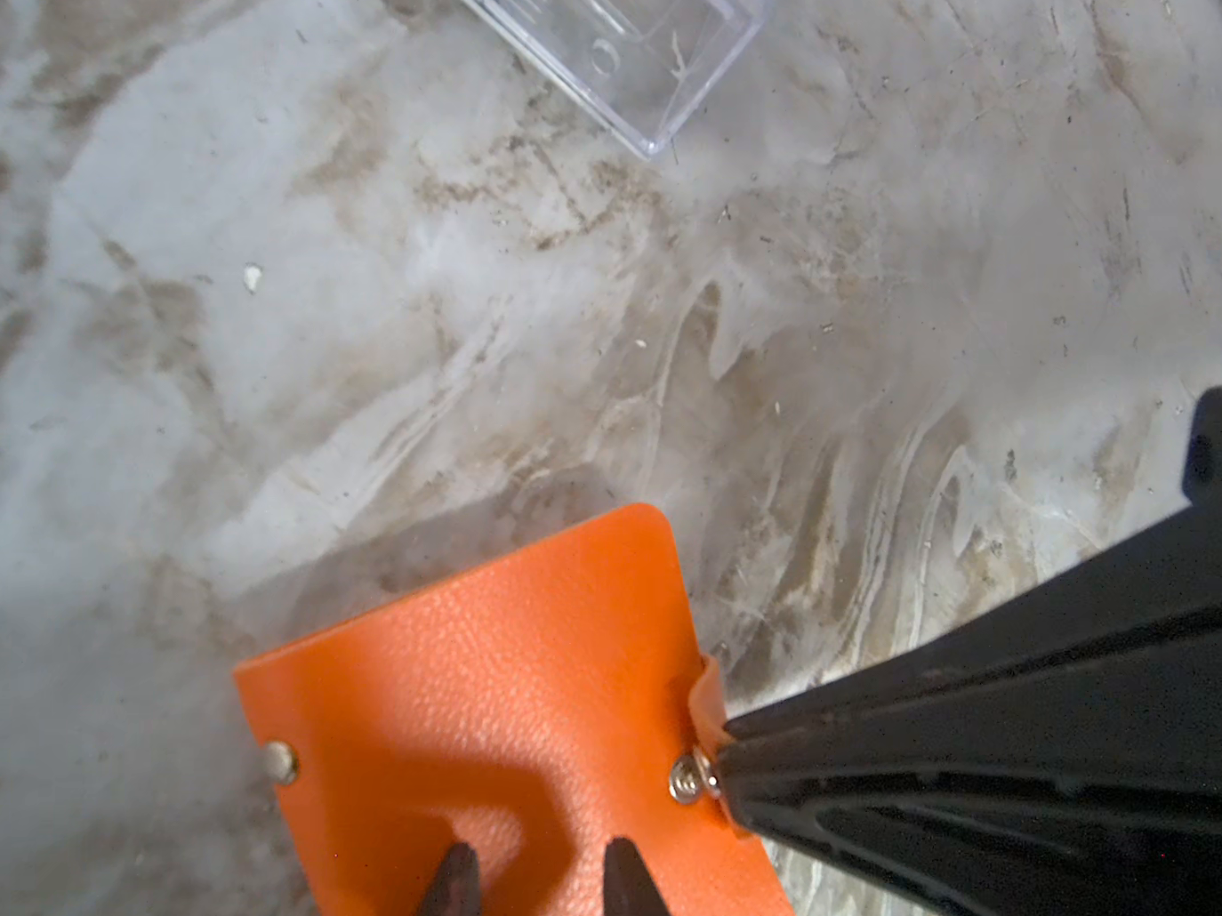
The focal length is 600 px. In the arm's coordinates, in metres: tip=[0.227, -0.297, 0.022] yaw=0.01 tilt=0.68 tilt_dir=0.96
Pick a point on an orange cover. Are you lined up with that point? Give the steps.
Orange cover: at (483, 715)
Where the gripper would land if lowered straight down: (519, 871)
Gap right in the picture ≈ -0.007 m
Gap up in the picture ≈ 0.025 m
Picture right, in the arm's axes = (cos(yaw), sin(yaw)) = (cos(0.01), sin(0.01)) = (1.000, 0.010)
Picture up, in the arm's axes = (-sin(yaw), cos(yaw)) = (-0.010, 1.000)
Move = gap right * picture right + gap up * picture up = -0.007 * (1.000, 0.010) + 0.025 * (-0.010, 1.000) = (-0.007, 0.025) m
Target = tip + move = (0.227, -0.297) + (-0.007, 0.025) = (0.220, -0.272) m
Length of the move = sqrt((-0.007)^2 + 0.025^2) = 0.026 m
Lined up (within 0.02 m)? 0.026 >= 0.02, so no
